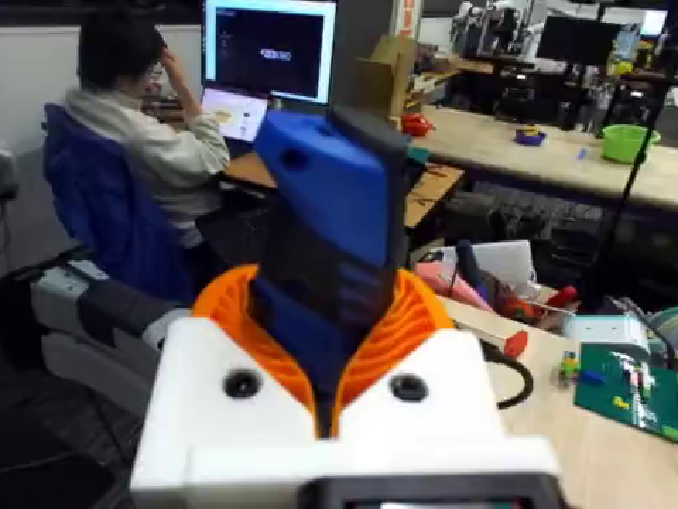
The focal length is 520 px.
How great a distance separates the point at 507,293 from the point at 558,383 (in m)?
0.375

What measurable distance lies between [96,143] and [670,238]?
100.57 inches

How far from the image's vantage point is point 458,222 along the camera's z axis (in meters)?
2.970

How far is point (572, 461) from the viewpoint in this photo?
2.051 feet

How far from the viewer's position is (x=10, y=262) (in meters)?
2.208

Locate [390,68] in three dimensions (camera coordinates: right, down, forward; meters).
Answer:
(0.231, -0.844, 2.350)

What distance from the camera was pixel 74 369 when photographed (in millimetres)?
504

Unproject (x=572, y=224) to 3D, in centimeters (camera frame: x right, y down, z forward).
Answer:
(130.4, -17.2, 297.8)

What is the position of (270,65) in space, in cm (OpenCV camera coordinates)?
(-26.7, -73.2, 197.9)

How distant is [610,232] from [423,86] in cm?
126.6

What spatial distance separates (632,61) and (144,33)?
17.239ft

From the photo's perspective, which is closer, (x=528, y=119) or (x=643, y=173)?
(x=643, y=173)

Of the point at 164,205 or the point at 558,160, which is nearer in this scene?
the point at 164,205

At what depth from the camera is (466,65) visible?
178.38 inches

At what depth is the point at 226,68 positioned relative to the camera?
2047 millimetres

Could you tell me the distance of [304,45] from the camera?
75.04 inches

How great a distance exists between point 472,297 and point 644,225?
1.988 meters

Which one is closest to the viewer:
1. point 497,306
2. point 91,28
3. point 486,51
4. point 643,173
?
point 497,306

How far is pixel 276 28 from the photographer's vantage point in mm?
1918

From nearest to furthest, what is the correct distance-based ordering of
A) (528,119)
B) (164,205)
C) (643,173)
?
1. (164,205)
2. (643,173)
3. (528,119)

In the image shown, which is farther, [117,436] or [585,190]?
[585,190]

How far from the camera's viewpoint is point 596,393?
735 mm

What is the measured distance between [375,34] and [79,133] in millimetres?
1607
